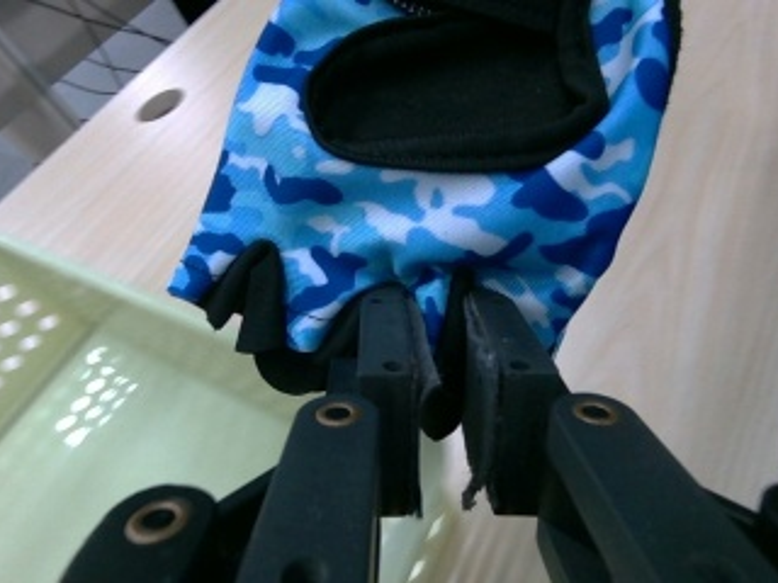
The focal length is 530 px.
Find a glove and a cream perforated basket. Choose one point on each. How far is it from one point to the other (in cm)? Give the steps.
Glove: pixel (436, 159), depth ≈ 9.4 cm
Cream perforated basket: pixel (66, 394), depth ≈ 30.8 cm
Gap in the image plane ≈ 21.6 cm
Depth gap = 30.8 − 9.4 = 21.4 cm
Straight-line distance = √(gap in the image plane² + depth gap²) = √(21.6² + 21.4²) = 30.4 cm
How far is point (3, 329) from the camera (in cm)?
29.9
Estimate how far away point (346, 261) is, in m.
0.10
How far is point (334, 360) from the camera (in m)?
0.10
